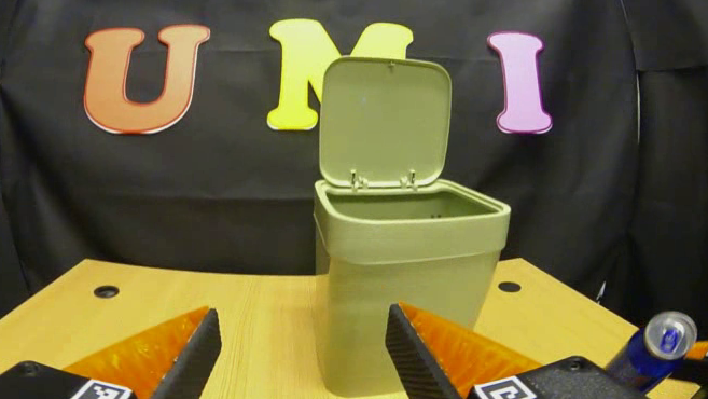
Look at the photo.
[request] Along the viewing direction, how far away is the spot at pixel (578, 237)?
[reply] 80.4cm
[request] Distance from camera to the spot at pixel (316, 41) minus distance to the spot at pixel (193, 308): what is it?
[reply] 15.2cm
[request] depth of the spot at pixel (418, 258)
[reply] 28.9cm
